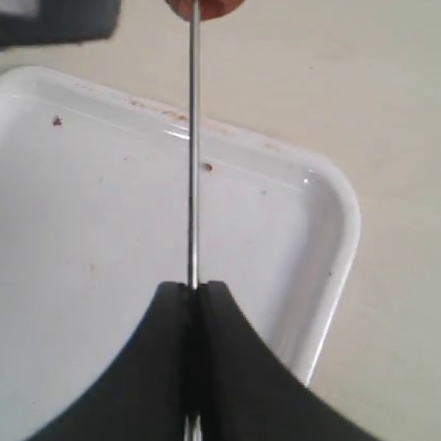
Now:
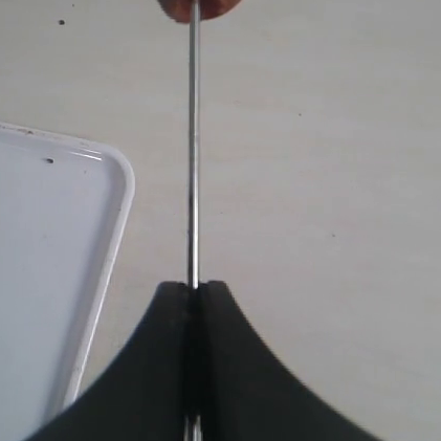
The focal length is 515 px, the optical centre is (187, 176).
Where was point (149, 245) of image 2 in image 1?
[378, 345]
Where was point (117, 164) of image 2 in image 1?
[332, 193]
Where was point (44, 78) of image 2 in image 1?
[208, 31]
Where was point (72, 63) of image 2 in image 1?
[256, 10]
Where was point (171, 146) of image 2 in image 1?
[428, 166]
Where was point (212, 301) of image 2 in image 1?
on the gripper
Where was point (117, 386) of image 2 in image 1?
on the gripper
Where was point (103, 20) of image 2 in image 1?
out of view
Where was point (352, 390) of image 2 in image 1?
out of view
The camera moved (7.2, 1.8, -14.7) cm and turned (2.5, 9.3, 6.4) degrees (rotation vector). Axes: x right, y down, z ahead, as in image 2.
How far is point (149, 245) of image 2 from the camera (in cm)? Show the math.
In image 1: (378, 345)
Lens distortion: small
Without the rotation = (378, 345) rotated by (-2.5, -9.3, -6.4) degrees = (308, 344)
Disparity in x = 308 - 149 = 159 px
Pixels from centre = 308 - 187 = 121 px
Depth = (focal length * move right - pixels from centre * move ahead) / disparity = (515 * 7.2 - 121 * (-14.7)) / 159 = (3708 - (-1778.7)) / 159 = 5486.7 / 159 = 34.5 cm
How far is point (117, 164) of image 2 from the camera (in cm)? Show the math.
In image 1: (332, 193)
Lens distortion: small
Without the rotation = (332, 193) rotated by (-2.5, -9.3, -6.4) degrees = (247, 203)
Disparity in x = 247 - 117 = 130 px
Pixels from centre = 247 - 187 = 60 px
Depth = (focal length * move right - pixels from centre * move ahead) / disparity = (515 * 7.2 - 60 * (-14.7)) / 130 = (3708 - (-882)) / 130 = 4590 / 130 = 35.3 cm
